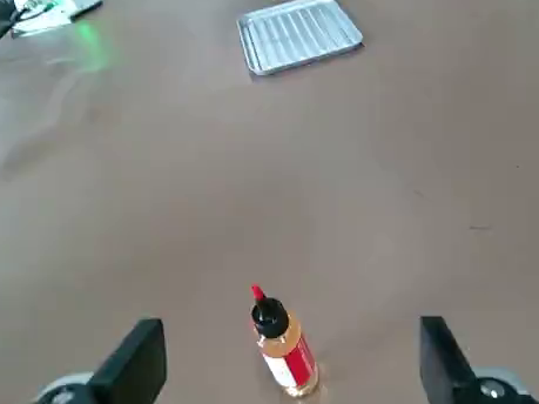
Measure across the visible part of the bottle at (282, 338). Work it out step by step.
Actual span ≈ 3.1 cm
Edges: (260, 348), (302, 331)
Span in pixels = √((302 − 260)² + (348 − 331)²) = 45 px
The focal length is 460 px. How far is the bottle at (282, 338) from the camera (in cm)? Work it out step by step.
Depth = focal length × actual span ÷ span in pixels = 460 × 3.1 ÷ 45 = 31.7 cm
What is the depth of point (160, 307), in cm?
44.5
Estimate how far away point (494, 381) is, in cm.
9.6
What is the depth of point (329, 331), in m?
0.393
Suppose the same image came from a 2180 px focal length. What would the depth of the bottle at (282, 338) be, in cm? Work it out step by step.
Depth = focal length × actual span ÷ span in pixels = 2180 × 3.1 ÷ 45 = 150.2 cm
